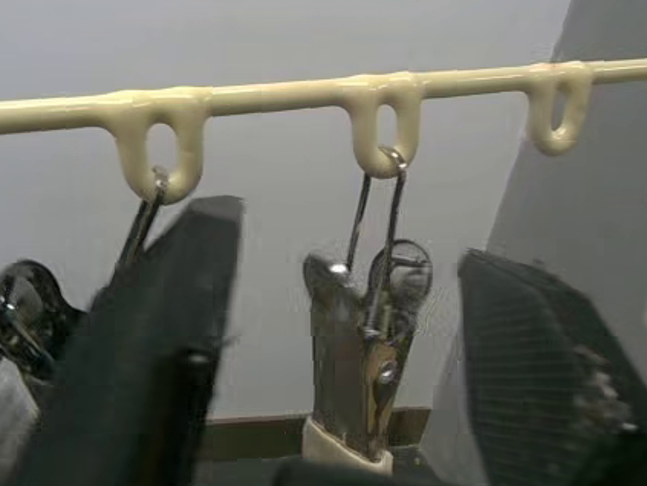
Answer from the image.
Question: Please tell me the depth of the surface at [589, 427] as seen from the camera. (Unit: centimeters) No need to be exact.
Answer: That's 7 cm.

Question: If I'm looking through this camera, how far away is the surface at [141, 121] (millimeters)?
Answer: Looks like 128 mm.

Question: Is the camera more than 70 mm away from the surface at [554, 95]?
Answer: yep

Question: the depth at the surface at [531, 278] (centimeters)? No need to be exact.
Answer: The surface at [531, 278] sits about 9 cm away.

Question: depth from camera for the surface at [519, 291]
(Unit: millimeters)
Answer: The depth is 93 mm.

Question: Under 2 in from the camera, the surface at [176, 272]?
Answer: nope

